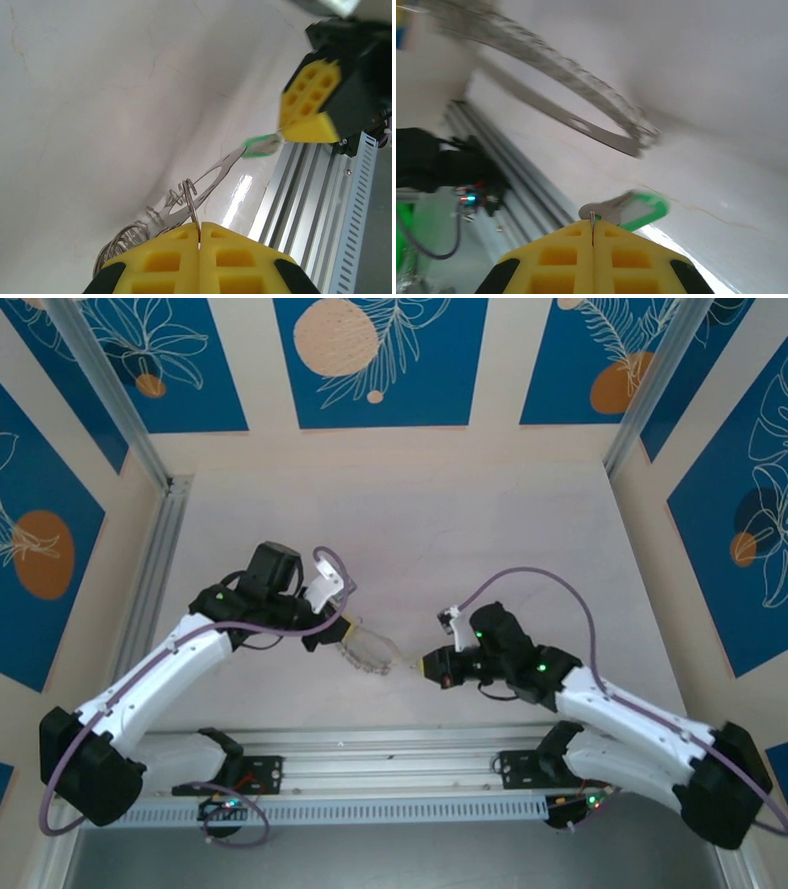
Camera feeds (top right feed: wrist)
From the viewpoint of this photo, point (566,130) is 31.1 cm away.
The direct distance between point (695,240) and point (653,245) works out to 13.9 cm.
The camera sees point (566,137) at a depth of 30.7 cm.
The estimated depth of point (637,14) from the camera is 26.3 cm.
